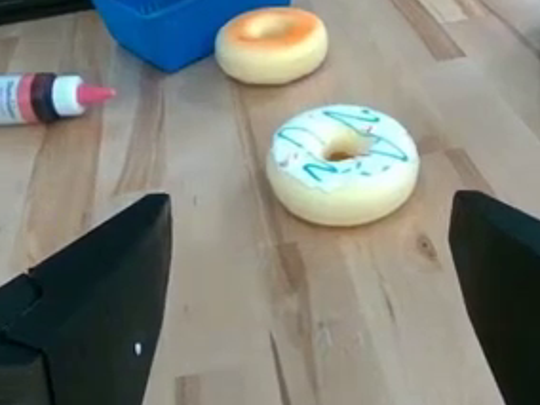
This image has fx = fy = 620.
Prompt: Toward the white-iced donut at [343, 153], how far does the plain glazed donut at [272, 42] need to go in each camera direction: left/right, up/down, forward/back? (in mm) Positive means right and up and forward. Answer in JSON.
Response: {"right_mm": 38, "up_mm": -73, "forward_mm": -91}

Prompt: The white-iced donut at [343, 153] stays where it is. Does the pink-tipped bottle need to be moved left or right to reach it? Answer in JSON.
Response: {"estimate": "right"}

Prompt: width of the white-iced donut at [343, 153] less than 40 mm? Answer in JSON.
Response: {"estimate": false}

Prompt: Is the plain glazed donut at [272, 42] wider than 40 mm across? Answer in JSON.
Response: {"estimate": true}

